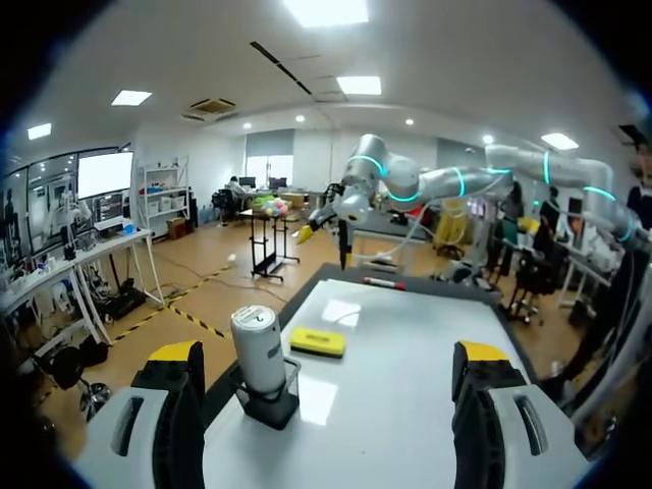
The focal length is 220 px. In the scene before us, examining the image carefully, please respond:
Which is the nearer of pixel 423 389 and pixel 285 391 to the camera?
pixel 285 391

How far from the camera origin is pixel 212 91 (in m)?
2.254

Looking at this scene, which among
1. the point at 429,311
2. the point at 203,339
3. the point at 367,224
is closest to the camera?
the point at 429,311

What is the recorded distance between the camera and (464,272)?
2110 millimetres

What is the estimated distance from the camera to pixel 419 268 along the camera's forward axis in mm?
2995

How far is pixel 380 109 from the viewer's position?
324.1 cm

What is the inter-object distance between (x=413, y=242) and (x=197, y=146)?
505.9 centimetres

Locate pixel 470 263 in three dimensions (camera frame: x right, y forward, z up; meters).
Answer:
(1.567, 2.075, -0.123)

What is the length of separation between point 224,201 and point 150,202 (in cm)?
183.0

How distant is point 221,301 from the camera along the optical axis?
1.834m

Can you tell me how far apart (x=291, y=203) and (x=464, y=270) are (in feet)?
7.135

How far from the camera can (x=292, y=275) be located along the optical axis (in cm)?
251.8

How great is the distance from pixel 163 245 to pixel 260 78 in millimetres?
3243

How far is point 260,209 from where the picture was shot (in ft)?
6.897

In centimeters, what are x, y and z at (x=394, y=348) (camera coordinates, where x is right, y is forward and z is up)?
(13.7, 42.0, -20.9)

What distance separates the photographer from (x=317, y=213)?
51.4cm

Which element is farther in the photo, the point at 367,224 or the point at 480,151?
the point at 480,151

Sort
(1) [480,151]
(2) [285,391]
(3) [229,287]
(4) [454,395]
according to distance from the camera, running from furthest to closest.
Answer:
1. (1) [480,151]
2. (3) [229,287]
3. (2) [285,391]
4. (4) [454,395]

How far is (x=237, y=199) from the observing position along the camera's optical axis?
484.2cm

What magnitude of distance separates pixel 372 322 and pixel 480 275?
207.1 cm

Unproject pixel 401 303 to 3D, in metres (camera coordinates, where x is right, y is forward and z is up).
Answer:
(0.208, 0.601, -0.149)

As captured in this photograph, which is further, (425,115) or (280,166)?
(280,166)

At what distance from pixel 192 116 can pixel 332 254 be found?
4025mm
